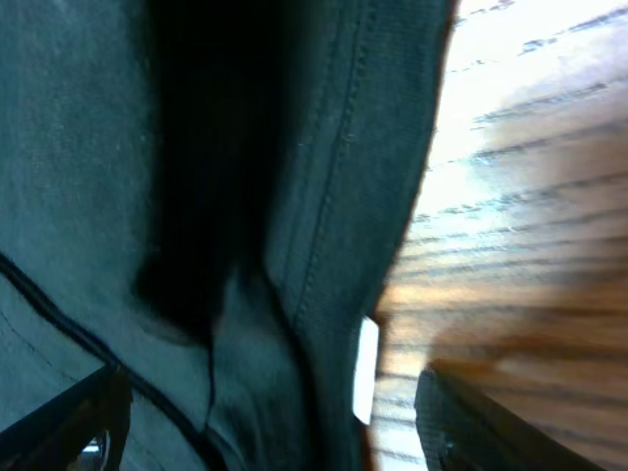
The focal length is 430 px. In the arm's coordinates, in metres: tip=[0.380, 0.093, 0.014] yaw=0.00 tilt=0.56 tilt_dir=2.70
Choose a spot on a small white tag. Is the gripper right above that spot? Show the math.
Small white tag: pixel (368, 344)
Spot straight below the gripper: (299, 363)
Gap right in the picture ≈ 0.015 m
Gap up in the picture ≈ 0.005 m
Picture right, in the arm's axes = (cos(yaw), sin(yaw)) = (cos(0.00), sin(0.00)) = (1.000, 0.000)
Picture up, in the arm's axes = (-sin(yaw), cos(yaw)) = (0.000, 1.000)
Move = gap right · picture right + gap up · picture up = 0.015 · (1.000, 0.000) + 0.005 · (0.000, 1.000) = (0.015, 0.005) m
Target = tip + move = (0.380, 0.093) + (0.015, 0.005) = (0.395, 0.098) m
Length of the move = √(0.015² + 0.005²) = 0.016 m
Lined up (within 0.02 m)? 0.016 < 0.02, so yes
